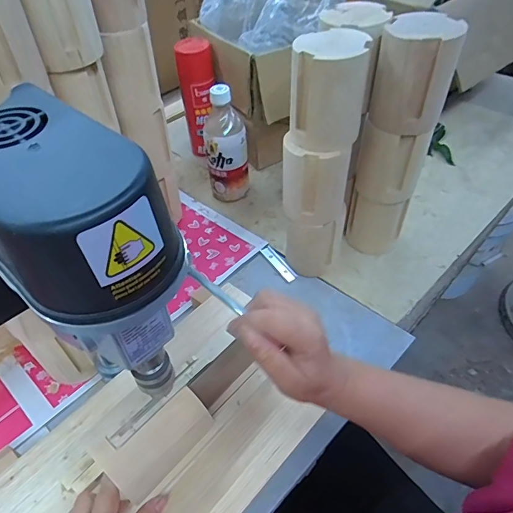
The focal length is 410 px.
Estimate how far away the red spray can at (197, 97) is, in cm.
75.3
